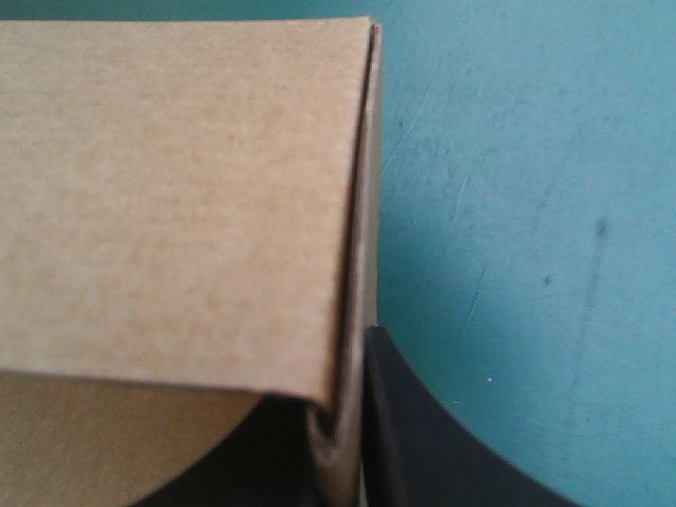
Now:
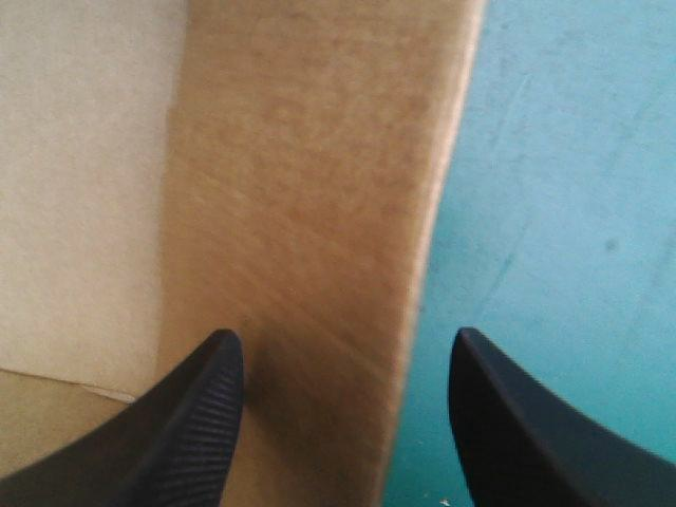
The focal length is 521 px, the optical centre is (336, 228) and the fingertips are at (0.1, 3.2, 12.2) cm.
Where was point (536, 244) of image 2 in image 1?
[492, 283]
